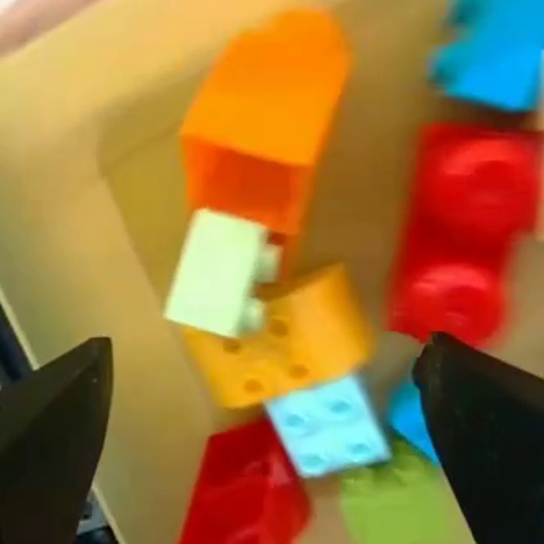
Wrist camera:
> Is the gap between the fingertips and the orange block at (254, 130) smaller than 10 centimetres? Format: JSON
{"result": true}
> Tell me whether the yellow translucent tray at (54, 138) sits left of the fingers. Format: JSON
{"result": true}
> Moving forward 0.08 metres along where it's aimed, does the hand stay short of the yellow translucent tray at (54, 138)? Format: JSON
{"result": true}
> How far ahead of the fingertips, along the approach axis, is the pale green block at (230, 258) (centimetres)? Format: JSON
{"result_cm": 4.0}
